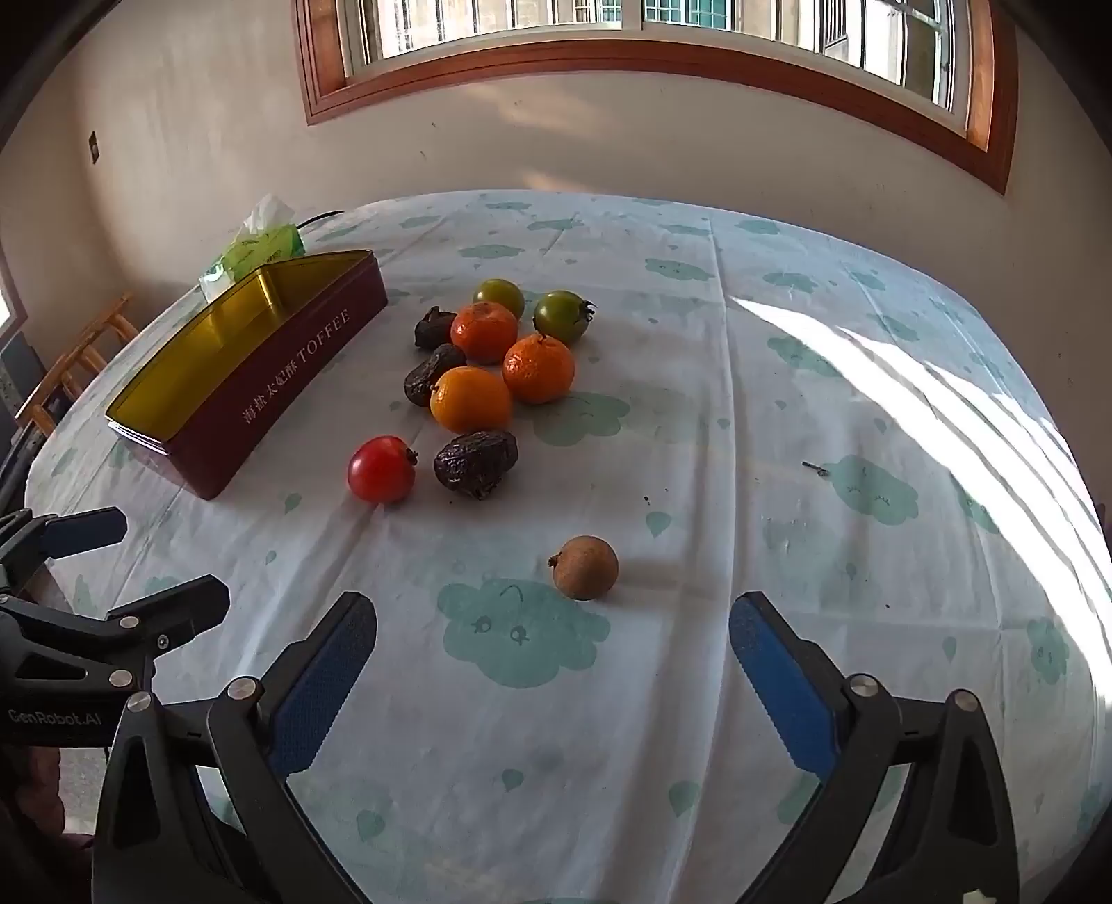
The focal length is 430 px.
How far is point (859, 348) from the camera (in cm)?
27.6
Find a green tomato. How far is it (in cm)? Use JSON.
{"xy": [561, 315], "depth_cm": 25.6}
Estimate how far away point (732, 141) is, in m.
0.531
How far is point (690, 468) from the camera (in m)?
0.206
